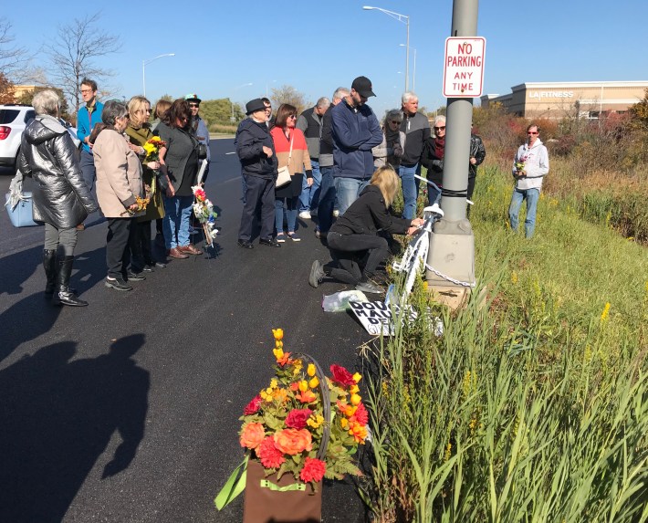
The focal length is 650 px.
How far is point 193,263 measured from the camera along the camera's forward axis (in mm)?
8344

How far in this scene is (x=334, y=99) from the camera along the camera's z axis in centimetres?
1088

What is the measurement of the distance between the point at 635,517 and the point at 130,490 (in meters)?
2.36

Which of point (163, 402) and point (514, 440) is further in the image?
point (163, 402)

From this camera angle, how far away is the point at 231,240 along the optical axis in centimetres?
991

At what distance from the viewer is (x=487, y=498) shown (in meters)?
2.43

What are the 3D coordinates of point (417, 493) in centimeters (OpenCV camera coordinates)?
(41, 102, 288)

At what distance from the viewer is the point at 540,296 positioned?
5.22 m

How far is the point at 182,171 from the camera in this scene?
8469mm

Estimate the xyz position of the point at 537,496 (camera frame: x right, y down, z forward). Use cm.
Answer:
(78, 86, 240)

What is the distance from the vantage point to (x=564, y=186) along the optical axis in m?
16.5

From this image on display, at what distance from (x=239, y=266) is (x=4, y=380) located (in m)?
3.87

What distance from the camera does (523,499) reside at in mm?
2414

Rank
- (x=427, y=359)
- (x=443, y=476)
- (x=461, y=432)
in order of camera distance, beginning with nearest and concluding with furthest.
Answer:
(x=443, y=476), (x=461, y=432), (x=427, y=359)

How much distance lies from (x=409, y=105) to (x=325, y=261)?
115 inches

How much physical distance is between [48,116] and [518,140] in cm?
2820

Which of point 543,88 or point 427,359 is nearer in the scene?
point 427,359

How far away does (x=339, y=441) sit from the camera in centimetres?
286

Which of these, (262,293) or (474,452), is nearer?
(474,452)

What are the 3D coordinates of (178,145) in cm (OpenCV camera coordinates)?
(-189, -150, 848)

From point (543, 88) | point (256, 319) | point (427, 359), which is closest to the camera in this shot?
point (427, 359)

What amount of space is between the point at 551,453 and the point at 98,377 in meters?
3.29

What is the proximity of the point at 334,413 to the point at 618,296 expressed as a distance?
4971 mm
